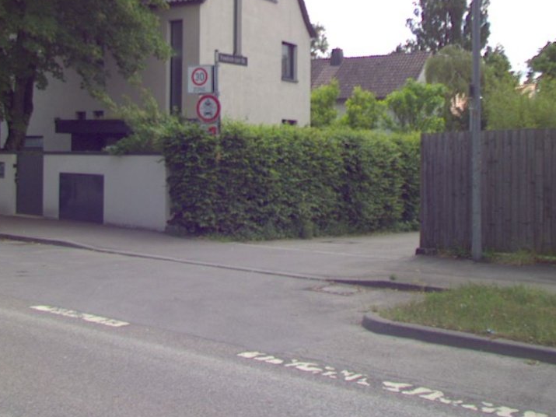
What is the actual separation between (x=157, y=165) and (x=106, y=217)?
1.98 metres

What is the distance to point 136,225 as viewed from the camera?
16.6 metres

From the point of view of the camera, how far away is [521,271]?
35.4 ft

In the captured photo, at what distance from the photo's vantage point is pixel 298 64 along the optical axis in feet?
96.3

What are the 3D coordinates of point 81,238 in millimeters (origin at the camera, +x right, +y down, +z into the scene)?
(-3909, 580, 15326)

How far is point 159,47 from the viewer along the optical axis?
65.1 ft

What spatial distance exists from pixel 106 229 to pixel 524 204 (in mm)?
9251

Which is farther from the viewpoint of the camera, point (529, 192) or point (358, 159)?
point (358, 159)

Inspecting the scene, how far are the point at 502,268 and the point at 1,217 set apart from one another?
13631 mm

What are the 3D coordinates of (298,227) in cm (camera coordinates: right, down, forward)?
(47, 43, 1849)

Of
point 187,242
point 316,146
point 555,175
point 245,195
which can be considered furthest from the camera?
point 316,146

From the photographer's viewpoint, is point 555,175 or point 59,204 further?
point 59,204

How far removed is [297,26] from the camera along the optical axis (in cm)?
2927

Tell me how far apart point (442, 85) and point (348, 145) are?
1963cm

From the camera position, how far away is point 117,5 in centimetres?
1902

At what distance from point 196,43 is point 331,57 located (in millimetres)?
26072

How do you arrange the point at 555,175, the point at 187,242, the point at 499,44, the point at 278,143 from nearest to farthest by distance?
the point at 555,175
the point at 187,242
the point at 278,143
the point at 499,44

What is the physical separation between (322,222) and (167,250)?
254 inches

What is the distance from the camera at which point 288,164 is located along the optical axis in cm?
1822

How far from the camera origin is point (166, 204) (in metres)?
16.0

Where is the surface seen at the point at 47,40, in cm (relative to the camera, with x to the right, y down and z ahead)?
(-521, -366, 1699)

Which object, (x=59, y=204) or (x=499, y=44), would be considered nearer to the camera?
(x=59, y=204)

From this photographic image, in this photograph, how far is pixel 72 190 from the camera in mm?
17934
